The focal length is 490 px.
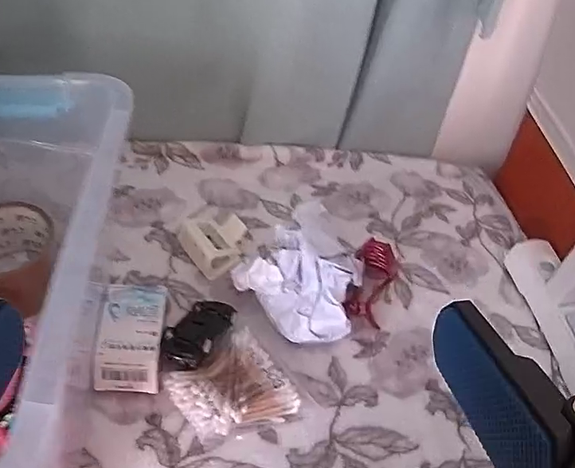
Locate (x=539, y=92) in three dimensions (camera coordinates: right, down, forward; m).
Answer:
(0.285, -0.144, 0.476)

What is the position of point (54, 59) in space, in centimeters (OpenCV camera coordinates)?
(-22.0, -16.2, 40.3)

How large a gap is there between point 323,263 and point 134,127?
0.285 meters

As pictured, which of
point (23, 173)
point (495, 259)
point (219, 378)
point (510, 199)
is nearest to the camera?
point (219, 378)

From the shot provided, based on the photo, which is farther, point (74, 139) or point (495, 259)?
point (495, 259)

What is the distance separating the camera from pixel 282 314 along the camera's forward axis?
0.357 meters

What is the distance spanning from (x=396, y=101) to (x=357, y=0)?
14.1cm

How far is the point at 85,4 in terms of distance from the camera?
36.5 centimetres

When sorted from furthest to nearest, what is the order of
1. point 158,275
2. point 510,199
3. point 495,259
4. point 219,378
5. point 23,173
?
point 510,199 > point 495,259 > point 158,275 > point 23,173 > point 219,378

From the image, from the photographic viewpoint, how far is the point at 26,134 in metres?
0.333

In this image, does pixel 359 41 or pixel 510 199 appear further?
pixel 510 199

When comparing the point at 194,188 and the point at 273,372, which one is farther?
the point at 194,188

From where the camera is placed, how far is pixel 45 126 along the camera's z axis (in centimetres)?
33.2

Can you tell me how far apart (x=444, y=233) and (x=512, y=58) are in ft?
0.745

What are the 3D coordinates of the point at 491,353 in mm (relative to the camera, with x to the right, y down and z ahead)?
(41, 25, 91)

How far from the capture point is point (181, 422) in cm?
31.4

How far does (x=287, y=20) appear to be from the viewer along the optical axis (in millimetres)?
411

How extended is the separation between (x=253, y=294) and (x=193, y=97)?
0.215 meters

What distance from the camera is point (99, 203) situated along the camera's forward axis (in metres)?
0.231

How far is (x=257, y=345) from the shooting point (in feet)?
1.150

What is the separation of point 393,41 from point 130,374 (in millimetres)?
378

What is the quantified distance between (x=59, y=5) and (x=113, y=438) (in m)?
0.356

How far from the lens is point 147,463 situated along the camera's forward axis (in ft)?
0.944
